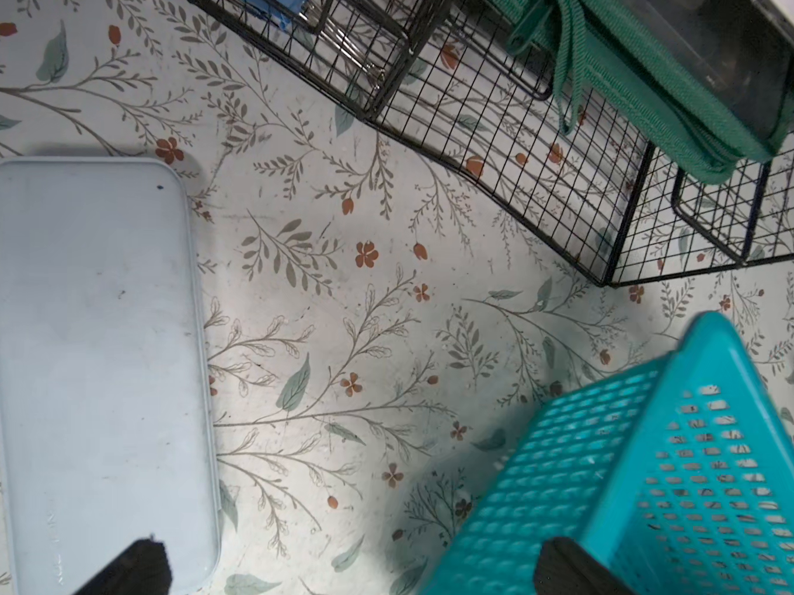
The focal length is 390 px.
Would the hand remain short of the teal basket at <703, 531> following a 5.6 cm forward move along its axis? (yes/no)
Yes.

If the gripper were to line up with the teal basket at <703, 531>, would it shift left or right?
Right.

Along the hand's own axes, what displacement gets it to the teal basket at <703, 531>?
Right 23.5 cm, down 13.7 cm, forward 11.2 cm.

